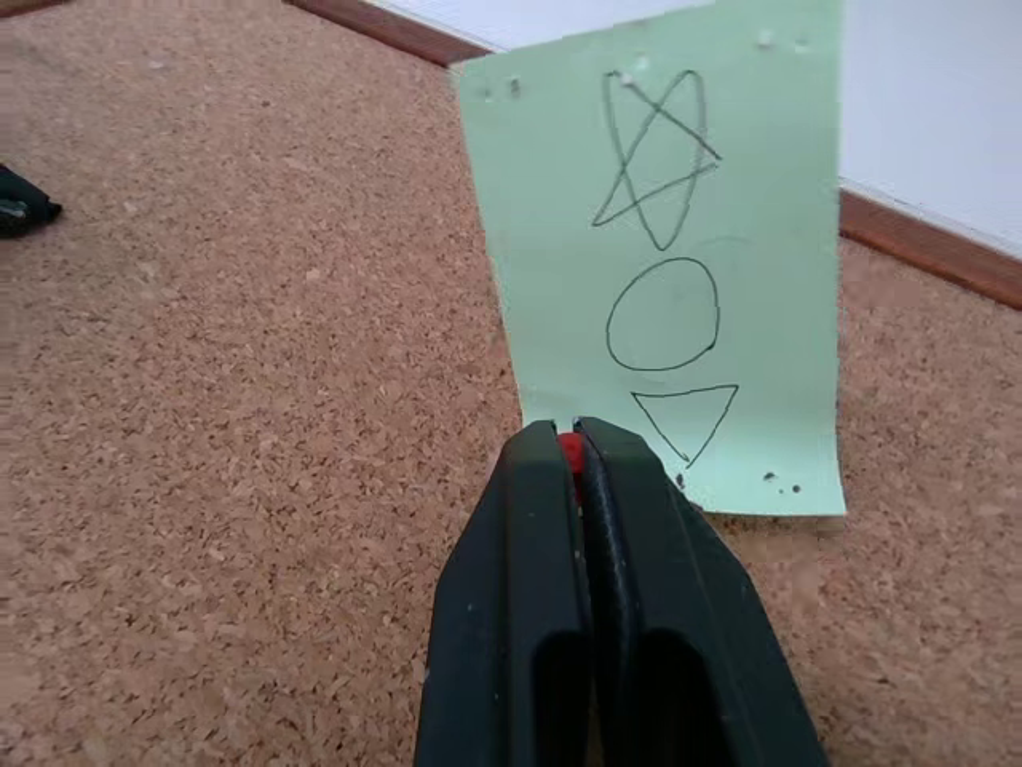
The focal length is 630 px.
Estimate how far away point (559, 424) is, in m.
0.11
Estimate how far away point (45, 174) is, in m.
0.15
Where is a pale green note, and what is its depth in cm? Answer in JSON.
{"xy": [655, 158], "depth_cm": 8.6}
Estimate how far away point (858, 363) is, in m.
0.13
